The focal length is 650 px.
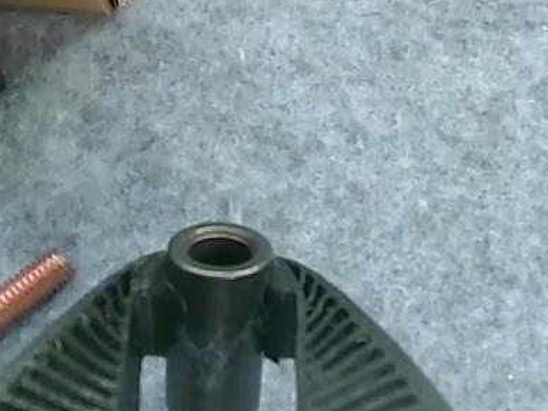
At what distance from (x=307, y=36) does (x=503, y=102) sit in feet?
0.183

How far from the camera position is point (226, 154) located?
6.58 inches

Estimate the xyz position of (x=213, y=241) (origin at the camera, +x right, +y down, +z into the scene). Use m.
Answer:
(-0.011, 0.007, 0.119)

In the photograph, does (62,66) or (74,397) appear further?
(62,66)

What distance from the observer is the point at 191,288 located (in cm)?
10.9

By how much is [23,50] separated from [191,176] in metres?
0.059

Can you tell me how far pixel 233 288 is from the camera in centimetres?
10.9

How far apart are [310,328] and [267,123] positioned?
0.253 feet

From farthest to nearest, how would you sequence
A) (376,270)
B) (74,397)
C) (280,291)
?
(376,270), (280,291), (74,397)

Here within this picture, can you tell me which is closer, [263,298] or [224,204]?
[263,298]

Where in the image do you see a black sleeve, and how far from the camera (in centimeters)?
(216,333), 11.1 centimeters

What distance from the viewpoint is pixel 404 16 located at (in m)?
0.179

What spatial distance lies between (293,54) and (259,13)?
1.6cm

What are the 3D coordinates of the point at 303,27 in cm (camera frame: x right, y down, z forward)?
(0.8, -5.0, 17.8)

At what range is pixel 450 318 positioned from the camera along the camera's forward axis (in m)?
0.158

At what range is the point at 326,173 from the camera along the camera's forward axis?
6.56 inches

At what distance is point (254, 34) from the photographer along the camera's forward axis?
177 millimetres

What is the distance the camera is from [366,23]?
0.586ft
